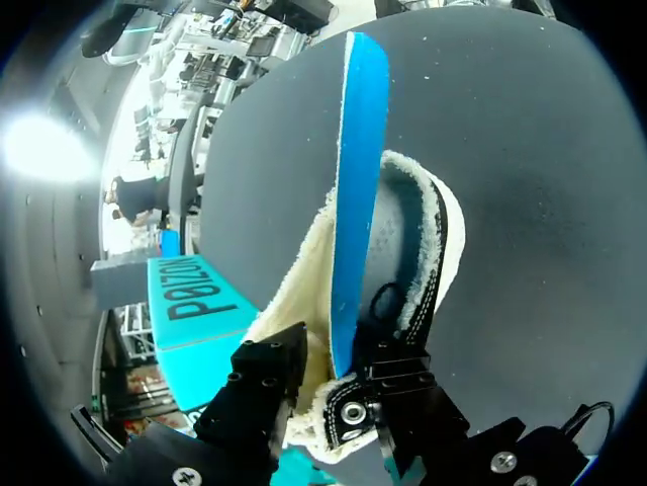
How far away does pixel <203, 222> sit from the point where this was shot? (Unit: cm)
48.0

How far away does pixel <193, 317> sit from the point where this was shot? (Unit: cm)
22.4

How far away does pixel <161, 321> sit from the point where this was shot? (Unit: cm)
19.1

